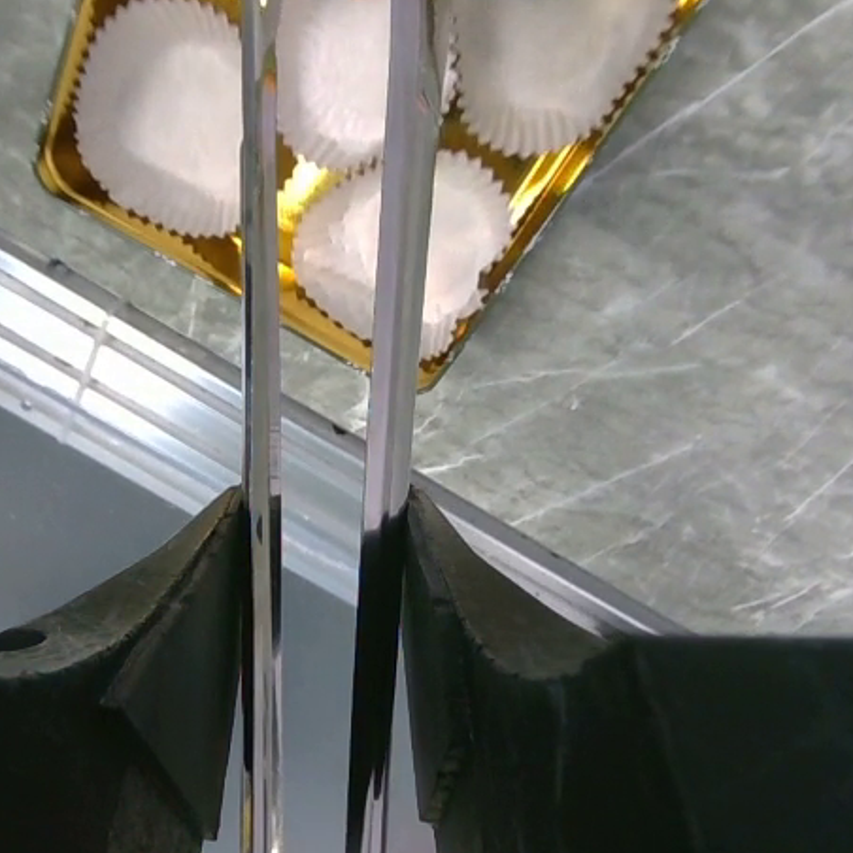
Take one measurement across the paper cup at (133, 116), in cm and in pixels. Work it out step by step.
Real size ≈ 6.1 cm
Endpoints: (76, 116), (240, 116)
Apparent size = 240 - 76 = 164 px
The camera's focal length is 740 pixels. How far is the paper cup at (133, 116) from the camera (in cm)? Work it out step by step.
Distance from the camera = focal length * real size / apparent size = 740 * 6.1 / 164 = 27.5 cm
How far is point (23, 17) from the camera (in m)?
0.293
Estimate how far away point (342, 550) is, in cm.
40.2
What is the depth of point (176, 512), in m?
0.414
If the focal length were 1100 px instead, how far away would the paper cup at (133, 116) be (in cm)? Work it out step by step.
Distance from the camera = focal length * real size / apparent size = 1100 * 6.1 / 164 = 40.9 cm
